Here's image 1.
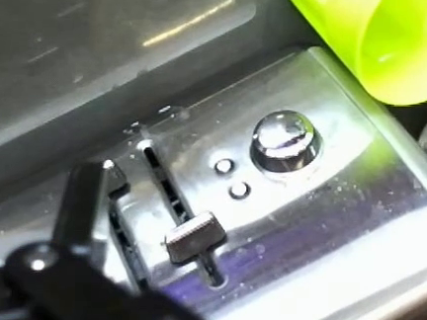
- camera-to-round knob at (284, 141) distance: 15.1 in
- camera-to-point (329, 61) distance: 17.0 in
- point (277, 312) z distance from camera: 13.7 in
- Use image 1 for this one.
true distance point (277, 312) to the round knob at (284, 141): 3.5 in
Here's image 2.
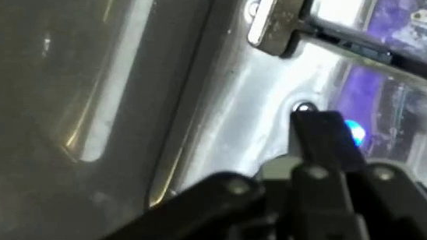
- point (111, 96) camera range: 11.2 in
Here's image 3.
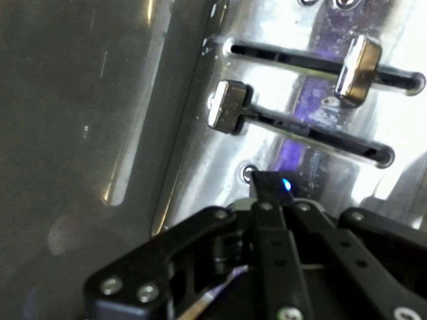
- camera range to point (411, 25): 5.5 in
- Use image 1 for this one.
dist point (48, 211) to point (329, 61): 7.3 in
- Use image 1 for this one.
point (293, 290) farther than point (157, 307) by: 10.1 in
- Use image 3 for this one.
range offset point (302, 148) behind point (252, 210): 1.6 in
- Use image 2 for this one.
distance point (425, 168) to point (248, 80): 3.2 in
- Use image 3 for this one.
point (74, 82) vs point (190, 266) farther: Point (74, 82)
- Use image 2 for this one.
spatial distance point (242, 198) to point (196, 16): 6.7 in
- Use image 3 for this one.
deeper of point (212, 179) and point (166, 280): Point (212, 179)
